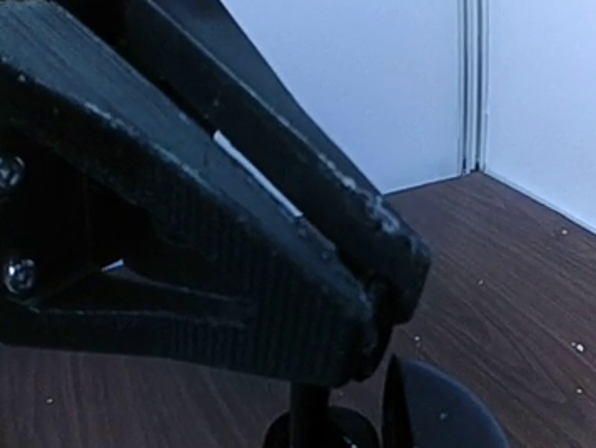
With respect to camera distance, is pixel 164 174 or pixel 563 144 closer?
pixel 164 174

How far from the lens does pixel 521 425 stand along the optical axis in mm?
363

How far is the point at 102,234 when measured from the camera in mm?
104

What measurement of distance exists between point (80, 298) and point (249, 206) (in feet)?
0.14

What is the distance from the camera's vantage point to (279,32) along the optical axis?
0.67m

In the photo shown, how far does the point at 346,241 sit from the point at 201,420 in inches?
13.95

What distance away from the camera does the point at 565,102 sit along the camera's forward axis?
0.64 m

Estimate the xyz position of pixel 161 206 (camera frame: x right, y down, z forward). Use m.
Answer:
(-0.018, -0.002, 0.073)

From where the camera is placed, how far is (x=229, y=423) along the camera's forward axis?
39.5 cm

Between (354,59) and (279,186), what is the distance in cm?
66.6

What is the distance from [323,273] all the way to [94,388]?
0.43m

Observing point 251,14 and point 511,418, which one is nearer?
point 511,418

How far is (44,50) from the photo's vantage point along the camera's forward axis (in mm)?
74

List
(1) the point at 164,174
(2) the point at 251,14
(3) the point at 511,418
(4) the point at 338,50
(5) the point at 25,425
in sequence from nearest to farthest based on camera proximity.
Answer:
(1) the point at 164,174 < (3) the point at 511,418 < (5) the point at 25,425 < (2) the point at 251,14 < (4) the point at 338,50

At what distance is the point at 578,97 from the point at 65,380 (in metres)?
0.63

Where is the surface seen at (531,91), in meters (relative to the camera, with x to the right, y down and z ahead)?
(0.304, -0.180, 0.690)

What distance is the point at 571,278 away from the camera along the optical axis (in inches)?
20.63

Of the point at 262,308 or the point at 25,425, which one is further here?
the point at 25,425

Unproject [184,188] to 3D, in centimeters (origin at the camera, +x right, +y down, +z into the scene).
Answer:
(-1.4, -0.5, 7.1)

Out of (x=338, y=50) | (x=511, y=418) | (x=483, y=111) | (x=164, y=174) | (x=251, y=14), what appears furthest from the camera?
(x=483, y=111)

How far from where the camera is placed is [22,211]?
0.09 m

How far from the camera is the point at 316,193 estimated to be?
87 millimetres

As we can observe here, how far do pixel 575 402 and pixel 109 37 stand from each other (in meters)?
0.40
